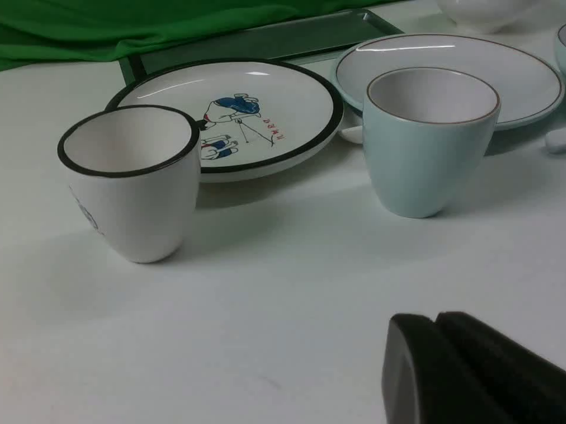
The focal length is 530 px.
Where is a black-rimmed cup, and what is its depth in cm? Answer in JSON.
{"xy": [129, 148], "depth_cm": 32.2}
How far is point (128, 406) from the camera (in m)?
0.25
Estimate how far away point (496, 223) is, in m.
0.33
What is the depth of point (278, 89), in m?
0.47
